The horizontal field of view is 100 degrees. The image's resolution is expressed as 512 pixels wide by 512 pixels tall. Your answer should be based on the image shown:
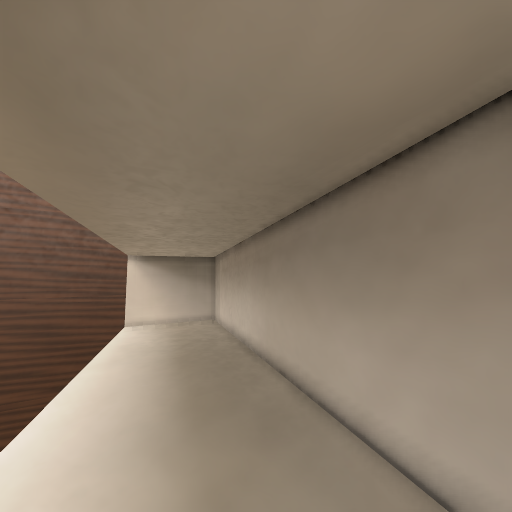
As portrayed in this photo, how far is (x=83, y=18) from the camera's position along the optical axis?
0.121 meters

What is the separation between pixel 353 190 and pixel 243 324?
0.626 m

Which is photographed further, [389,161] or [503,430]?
[389,161]

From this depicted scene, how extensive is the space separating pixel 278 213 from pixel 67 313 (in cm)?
139.0

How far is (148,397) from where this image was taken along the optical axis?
423 millimetres

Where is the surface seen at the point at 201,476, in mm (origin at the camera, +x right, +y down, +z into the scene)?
(-63, 255, 249)

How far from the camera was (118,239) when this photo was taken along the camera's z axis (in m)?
0.733

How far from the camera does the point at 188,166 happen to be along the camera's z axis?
27.9 cm

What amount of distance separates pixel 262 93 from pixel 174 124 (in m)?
0.089

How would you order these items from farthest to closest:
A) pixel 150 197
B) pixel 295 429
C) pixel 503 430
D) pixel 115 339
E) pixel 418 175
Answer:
pixel 115 339 > pixel 150 197 > pixel 295 429 > pixel 418 175 > pixel 503 430

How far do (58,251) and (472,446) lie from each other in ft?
5.540

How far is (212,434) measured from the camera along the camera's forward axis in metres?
0.317

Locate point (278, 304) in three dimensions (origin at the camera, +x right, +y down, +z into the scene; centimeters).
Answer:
(5.8, 12.5, 55.5)

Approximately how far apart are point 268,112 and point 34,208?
5.313 ft

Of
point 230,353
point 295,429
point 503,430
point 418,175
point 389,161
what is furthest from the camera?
point 230,353

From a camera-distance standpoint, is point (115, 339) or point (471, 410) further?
point (115, 339)

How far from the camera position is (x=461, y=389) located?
0.680 feet

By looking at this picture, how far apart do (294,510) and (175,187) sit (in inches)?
16.31

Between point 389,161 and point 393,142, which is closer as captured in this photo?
point 393,142

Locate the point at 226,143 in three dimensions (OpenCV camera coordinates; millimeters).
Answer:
(-32, -123, 234)

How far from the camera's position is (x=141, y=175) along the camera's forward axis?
0.300 metres

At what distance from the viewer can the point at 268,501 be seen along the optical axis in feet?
0.719

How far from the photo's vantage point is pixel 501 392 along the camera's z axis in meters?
0.182
